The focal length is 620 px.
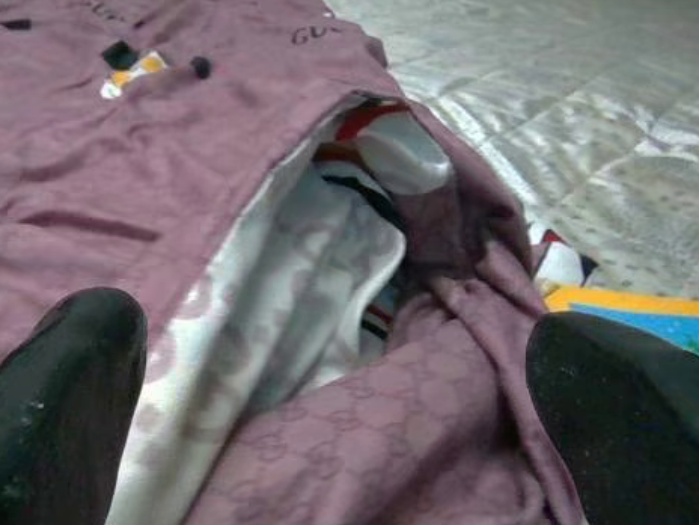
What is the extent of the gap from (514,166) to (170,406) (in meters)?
0.419

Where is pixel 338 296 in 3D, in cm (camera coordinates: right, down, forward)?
(-0.4, 1.2, 21.2)

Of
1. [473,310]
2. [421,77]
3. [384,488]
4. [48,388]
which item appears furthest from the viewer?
[421,77]

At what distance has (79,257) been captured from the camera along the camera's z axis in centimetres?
28.7

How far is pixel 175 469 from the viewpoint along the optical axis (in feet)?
0.472

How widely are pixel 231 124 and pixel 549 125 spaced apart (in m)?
0.308

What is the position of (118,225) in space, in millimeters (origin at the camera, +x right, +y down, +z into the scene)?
(-127, -20, 326)

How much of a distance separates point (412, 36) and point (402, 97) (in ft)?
2.261

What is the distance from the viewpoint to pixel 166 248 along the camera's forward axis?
176 millimetres

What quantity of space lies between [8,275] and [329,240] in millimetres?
163

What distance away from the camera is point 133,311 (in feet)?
0.311

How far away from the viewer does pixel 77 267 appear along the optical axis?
11.05 inches

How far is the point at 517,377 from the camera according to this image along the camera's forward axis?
0.210 m

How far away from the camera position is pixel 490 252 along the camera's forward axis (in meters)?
0.266

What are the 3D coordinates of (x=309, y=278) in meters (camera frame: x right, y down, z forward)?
(-0.014, 0.005, 0.200)

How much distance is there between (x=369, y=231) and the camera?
0.748 feet

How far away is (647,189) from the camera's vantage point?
49.1 cm

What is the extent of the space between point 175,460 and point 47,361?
8.4 cm

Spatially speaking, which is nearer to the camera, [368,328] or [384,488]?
[384,488]

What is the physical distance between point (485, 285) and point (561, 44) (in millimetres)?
737

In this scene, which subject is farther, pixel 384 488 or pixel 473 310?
pixel 473 310

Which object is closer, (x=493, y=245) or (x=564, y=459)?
(x=564, y=459)

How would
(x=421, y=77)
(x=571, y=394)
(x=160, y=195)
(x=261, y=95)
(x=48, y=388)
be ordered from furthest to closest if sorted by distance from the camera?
(x=421, y=77), (x=261, y=95), (x=160, y=195), (x=571, y=394), (x=48, y=388)
